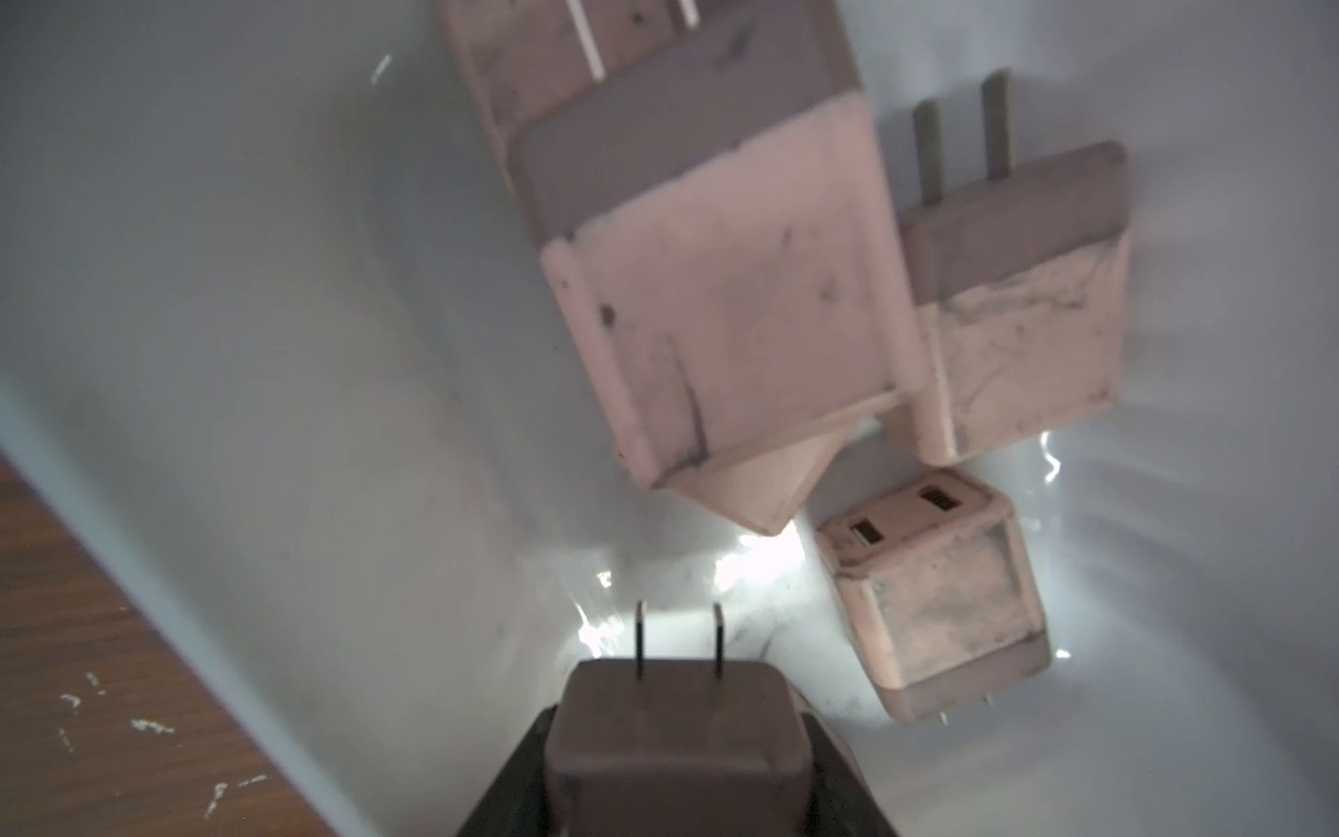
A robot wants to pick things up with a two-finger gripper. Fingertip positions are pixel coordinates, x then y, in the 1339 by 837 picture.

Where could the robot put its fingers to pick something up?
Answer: [[798, 627], [1041, 534]]

